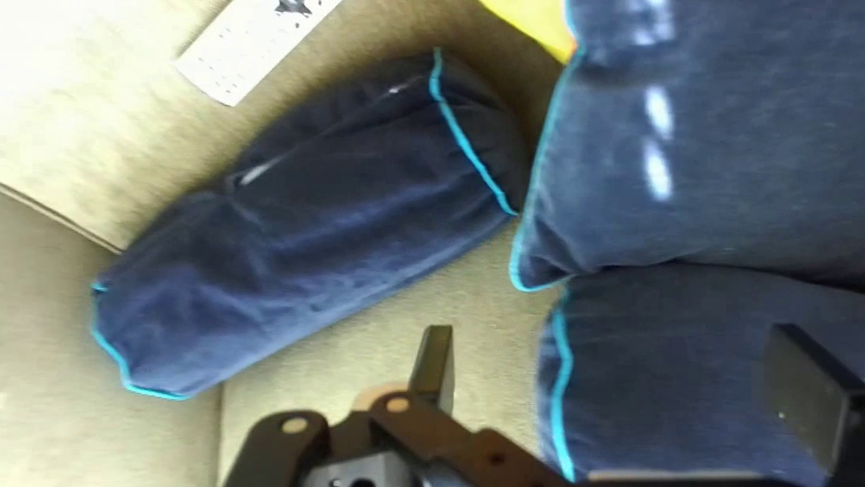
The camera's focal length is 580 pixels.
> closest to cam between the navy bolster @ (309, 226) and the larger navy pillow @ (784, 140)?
The larger navy pillow
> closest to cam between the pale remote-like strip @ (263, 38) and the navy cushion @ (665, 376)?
The navy cushion
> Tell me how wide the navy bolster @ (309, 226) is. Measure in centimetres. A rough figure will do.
18 centimetres
